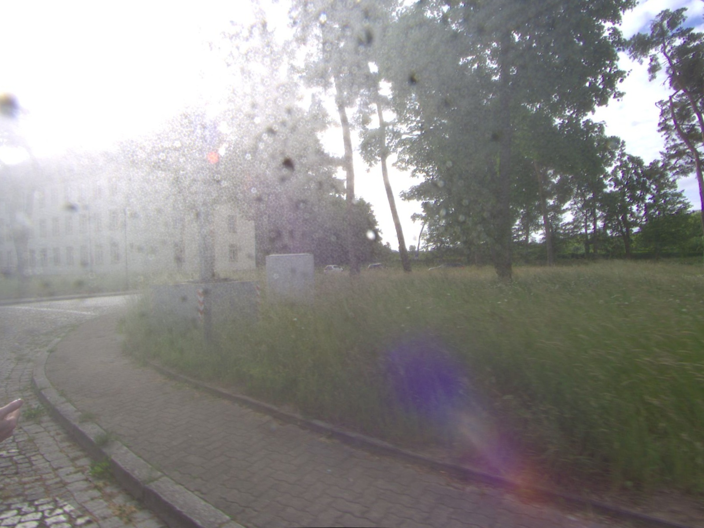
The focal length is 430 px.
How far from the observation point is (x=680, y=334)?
10.3ft

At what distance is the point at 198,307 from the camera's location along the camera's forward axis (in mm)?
7029

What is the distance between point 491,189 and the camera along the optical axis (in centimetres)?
1690

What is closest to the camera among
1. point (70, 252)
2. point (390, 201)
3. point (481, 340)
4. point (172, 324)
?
point (481, 340)

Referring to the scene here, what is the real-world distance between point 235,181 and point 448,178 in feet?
32.7

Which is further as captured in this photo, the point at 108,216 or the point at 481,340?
the point at 108,216

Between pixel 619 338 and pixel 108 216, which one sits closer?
pixel 619 338

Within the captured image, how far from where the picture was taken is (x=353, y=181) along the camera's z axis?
19751 millimetres

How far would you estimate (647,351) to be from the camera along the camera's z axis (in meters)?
3.42

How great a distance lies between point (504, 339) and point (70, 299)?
22825 millimetres

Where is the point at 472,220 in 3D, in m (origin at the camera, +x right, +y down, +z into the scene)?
(5.40, -1.87, 19.73)

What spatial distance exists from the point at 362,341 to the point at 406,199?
46.5 ft

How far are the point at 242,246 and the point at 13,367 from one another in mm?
50023

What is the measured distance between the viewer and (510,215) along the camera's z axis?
17.1m

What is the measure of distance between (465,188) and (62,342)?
15.5m

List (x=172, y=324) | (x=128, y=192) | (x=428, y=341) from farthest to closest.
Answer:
(x=128, y=192) → (x=172, y=324) → (x=428, y=341)

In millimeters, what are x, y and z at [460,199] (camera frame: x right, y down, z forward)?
(4283, -2488, 17435)

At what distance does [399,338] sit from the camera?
4.52 meters

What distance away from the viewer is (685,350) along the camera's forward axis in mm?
3135

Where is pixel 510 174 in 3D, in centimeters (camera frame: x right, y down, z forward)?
(618, -337, 1720)

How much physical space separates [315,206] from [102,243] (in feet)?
111

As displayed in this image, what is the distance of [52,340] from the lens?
9.04 m

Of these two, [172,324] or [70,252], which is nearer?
[172,324]
